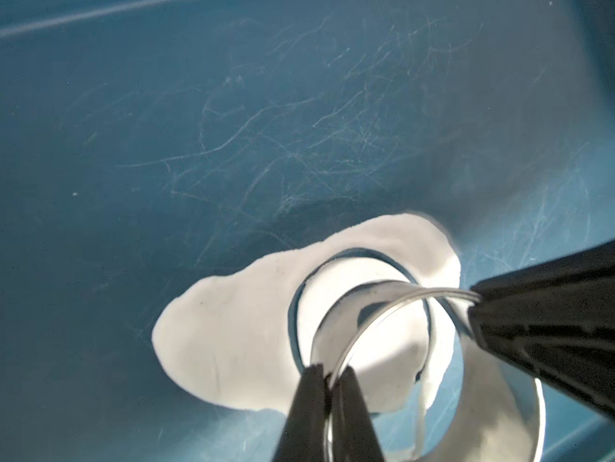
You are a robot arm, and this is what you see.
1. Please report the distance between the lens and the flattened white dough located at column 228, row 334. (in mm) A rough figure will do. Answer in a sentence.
The photo places the flattened white dough located at column 228, row 334 at a depth of 134 millimetres.
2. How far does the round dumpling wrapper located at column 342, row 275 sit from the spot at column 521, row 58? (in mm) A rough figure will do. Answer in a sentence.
The spot at column 521, row 58 and the round dumpling wrapper located at column 342, row 275 sit about 143 millimetres from each other.
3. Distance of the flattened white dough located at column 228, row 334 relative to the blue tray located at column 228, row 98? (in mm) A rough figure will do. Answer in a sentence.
The distance from the blue tray located at column 228, row 98 to the flattened white dough located at column 228, row 334 is 92 millimetres.
